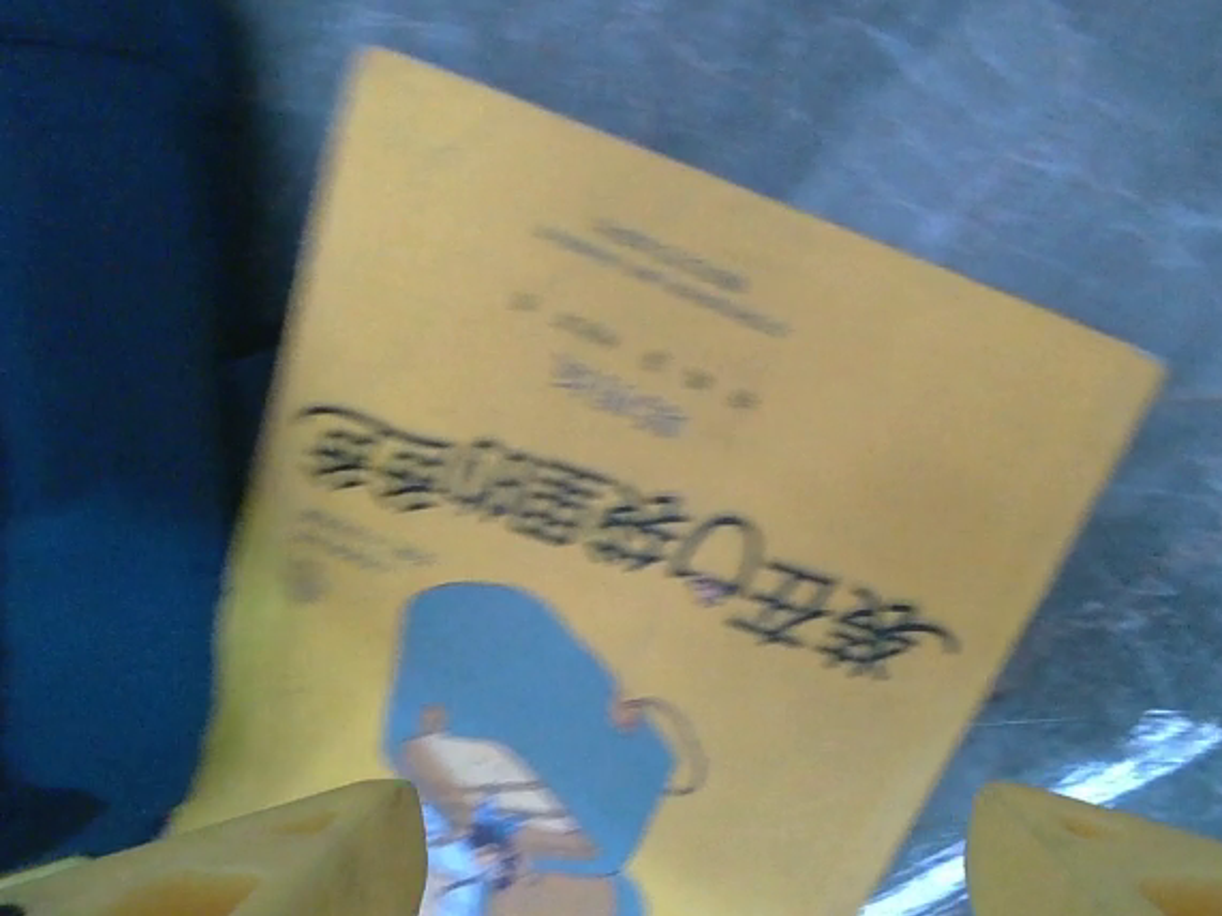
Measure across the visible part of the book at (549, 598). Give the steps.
Actual span ≈ 14.6 cm
Edge pixels: (253, 479), (946, 758)
Apparent span = √((946 - 253)² + (758 - 479)²) = 747 px
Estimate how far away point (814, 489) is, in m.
0.136
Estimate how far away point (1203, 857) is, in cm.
7.2
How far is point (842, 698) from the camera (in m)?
0.142
